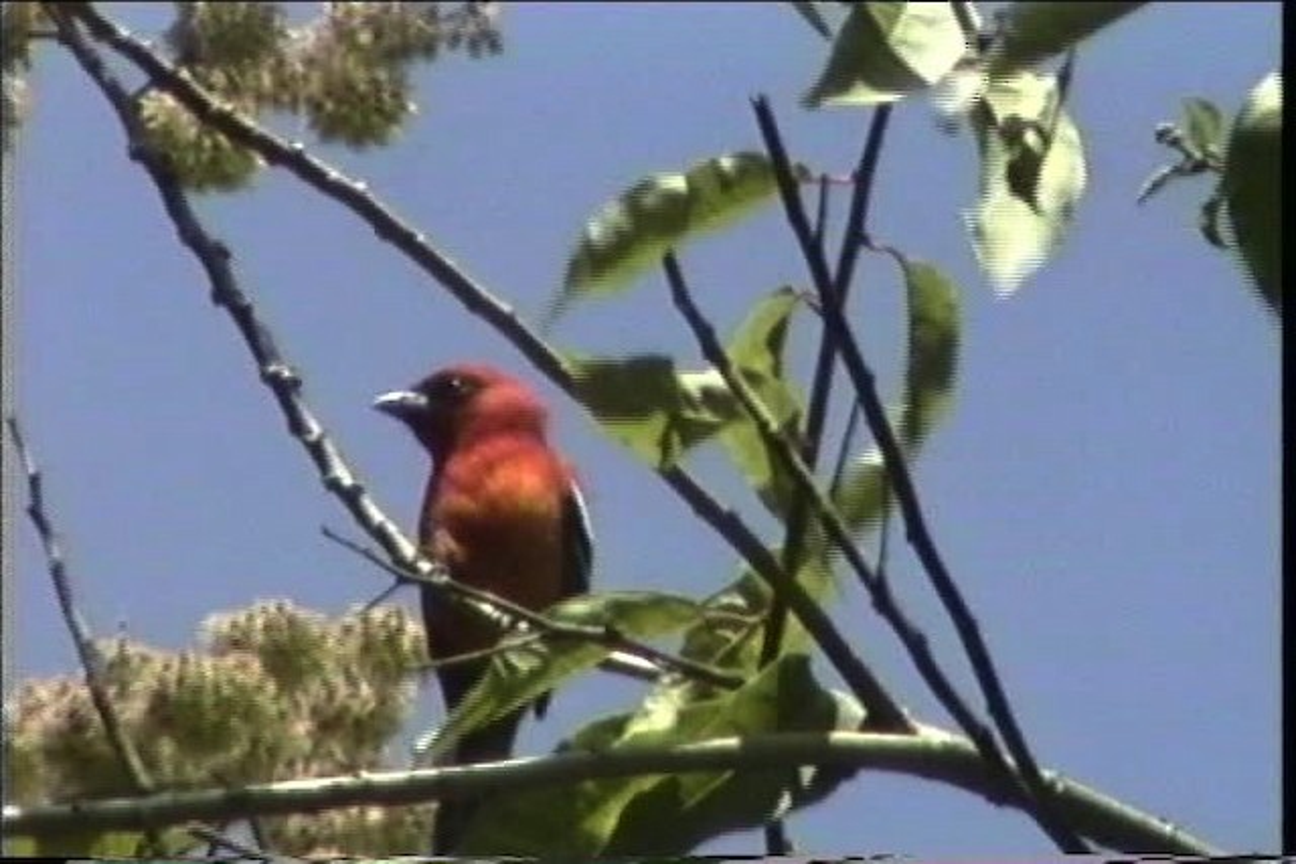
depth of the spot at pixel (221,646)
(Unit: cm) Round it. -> About 130 centimeters.
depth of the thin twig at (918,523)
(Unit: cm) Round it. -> About 108 centimeters.
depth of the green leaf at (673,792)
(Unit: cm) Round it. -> About 113 centimeters.
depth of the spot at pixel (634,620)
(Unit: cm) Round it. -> About 115 centimeters.
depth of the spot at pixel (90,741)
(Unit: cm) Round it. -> About 128 centimeters.
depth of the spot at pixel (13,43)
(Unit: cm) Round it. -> About 131 centimeters.
